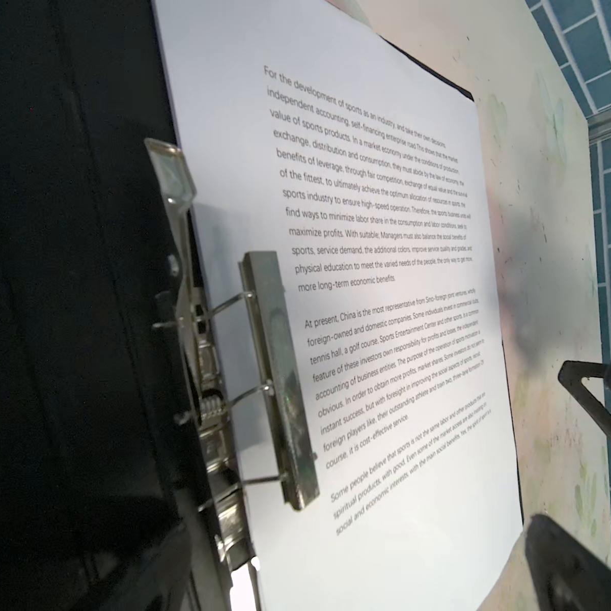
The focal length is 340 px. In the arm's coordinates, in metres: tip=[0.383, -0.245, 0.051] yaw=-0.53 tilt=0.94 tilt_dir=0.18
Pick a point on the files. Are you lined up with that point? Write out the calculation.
Files: at (356, 344)
Spot straight below the gripper: (304, 507)
Gap right in the picture ≈ 0.041 m
Gap up in the picture ≈ 0.049 m
Picture right, in the arm's axes = (cos(yaw), sin(yaw)) = (cos(-0.53), sin(-0.53)) = (0.863, -0.506)
Picture up, in the arm's axes = (-sin(yaw), cos(yaw)) = (0.506, 0.863)
Move = gap right * picture right + gap up * picture up = 0.041 * (0.863, -0.506) + 0.049 * (0.506, 0.863) = (0.060, 0.022) m
New position = tip + move = (0.383, -0.245) + (0.060, 0.022) = (0.443, -0.223) m
Distance to move = sqrt(0.060^2 + 0.022^2) = 0.064 m
Lined up (within 0.02 m)? 0.064 >= 0.02, so no
